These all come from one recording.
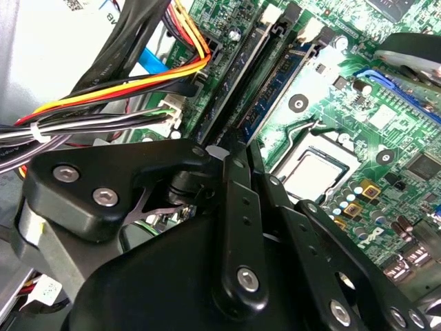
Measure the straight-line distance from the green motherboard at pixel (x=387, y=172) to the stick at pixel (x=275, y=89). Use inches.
4.3 inches
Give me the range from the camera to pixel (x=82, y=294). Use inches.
2.2 inches
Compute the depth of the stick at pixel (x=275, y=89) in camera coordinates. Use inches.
5.8 inches
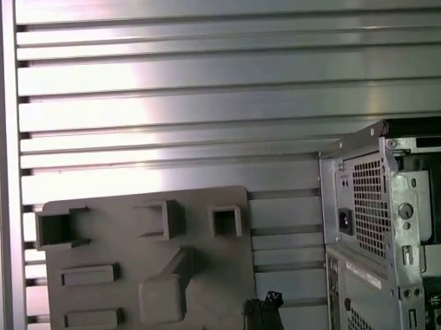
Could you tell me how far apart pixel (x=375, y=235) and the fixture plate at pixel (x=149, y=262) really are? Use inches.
8.9 inches
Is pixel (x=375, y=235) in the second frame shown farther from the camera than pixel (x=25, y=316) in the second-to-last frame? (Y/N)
Y
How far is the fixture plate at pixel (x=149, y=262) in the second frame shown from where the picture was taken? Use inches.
14.3 inches
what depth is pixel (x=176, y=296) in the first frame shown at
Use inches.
2.4 inches
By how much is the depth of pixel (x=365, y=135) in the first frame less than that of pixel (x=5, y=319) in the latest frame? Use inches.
7.7 inches
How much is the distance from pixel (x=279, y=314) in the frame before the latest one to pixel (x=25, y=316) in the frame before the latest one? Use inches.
7.0 inches
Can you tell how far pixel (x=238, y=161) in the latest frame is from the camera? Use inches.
14.8 inches
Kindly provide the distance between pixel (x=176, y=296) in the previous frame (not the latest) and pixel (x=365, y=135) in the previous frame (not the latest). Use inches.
6.5 inches
